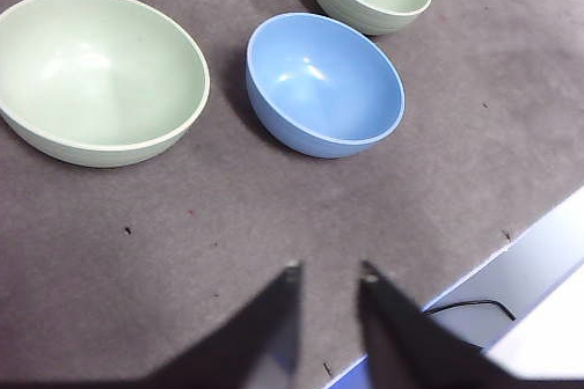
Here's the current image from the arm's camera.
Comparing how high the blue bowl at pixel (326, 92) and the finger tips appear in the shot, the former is higher.
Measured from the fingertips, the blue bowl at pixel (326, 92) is 0.372 m away.
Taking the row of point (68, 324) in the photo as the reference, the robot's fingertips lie above it.
